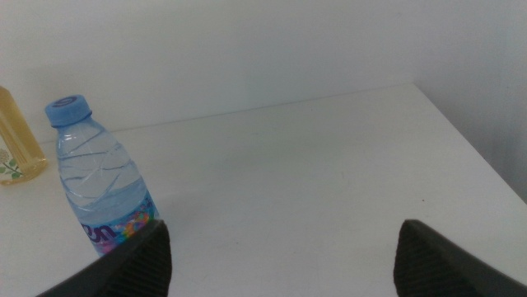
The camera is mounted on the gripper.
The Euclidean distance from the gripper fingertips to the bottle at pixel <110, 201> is 24.9cm.
